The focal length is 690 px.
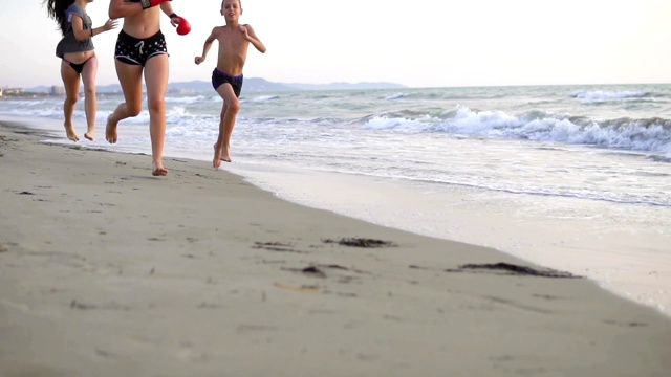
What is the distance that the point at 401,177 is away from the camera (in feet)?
23.9

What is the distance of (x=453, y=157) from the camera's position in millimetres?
9984

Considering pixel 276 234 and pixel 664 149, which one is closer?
pixel 276 234

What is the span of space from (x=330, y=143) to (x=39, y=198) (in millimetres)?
8686

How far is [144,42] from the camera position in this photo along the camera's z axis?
18.2 feet

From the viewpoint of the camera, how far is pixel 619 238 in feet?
13.9

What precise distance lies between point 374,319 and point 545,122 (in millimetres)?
15161

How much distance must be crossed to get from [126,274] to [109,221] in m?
1.17

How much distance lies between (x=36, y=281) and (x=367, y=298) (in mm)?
1077

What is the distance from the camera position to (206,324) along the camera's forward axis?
6.35 ft

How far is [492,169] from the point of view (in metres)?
8.34

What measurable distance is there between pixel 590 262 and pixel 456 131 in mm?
14408

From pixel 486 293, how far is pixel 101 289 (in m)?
1.35

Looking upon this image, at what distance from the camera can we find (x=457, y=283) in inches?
107

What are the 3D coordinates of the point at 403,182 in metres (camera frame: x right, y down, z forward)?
(0.66, -0.06, 6.82)

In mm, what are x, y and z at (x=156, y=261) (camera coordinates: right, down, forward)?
(-675, 275, 2621)

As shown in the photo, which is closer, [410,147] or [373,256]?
[373,256]

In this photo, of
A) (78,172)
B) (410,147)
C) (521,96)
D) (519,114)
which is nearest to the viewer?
(78,172)

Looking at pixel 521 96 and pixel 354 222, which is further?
pixel 521 96

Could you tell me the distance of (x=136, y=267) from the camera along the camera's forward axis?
2.49 metres

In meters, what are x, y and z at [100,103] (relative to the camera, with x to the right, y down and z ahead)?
(-17.05, -6.19, 50.25)

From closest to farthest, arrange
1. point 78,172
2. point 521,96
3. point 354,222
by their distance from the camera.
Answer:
1. point 354,222
2. point 78,172
3. point 521,96

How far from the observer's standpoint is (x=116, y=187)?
506 cm
